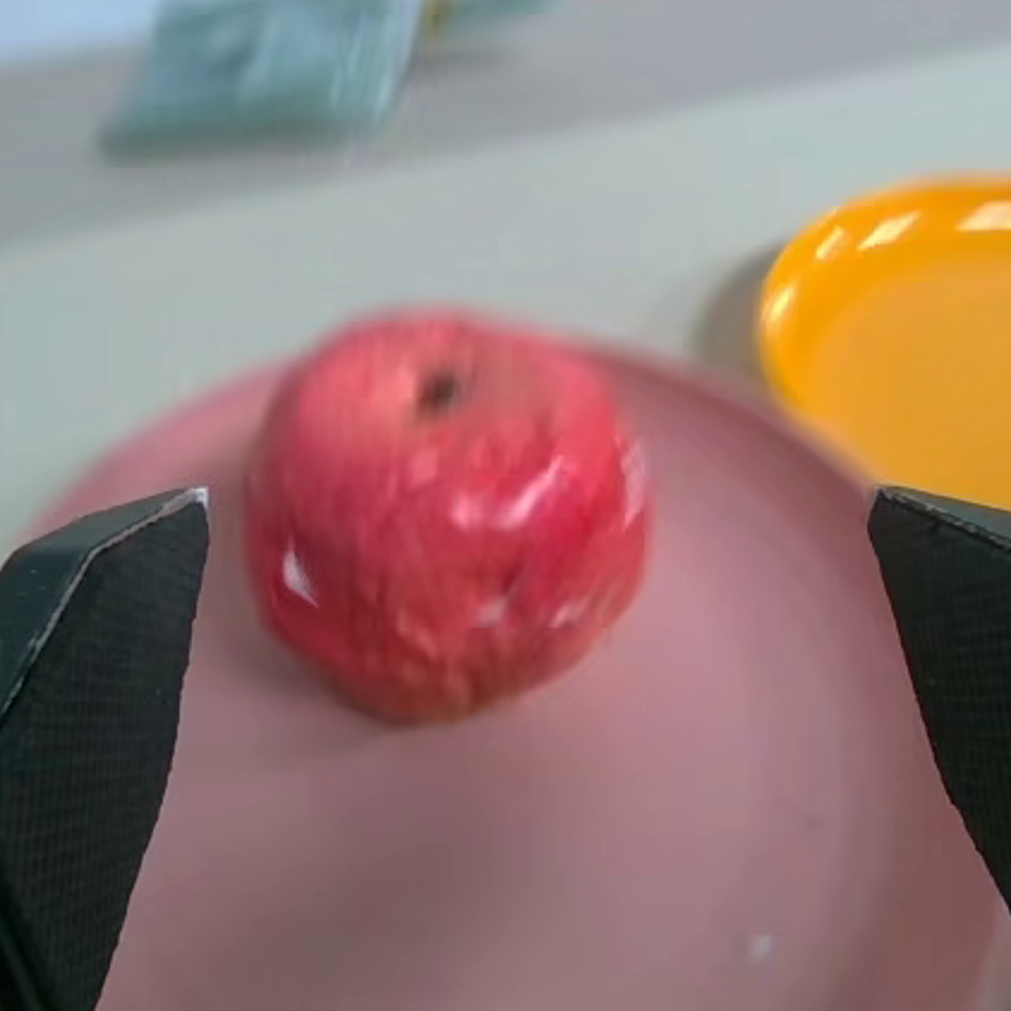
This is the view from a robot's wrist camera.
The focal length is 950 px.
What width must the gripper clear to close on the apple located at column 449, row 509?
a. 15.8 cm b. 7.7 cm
b
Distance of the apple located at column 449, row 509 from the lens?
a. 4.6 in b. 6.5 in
b
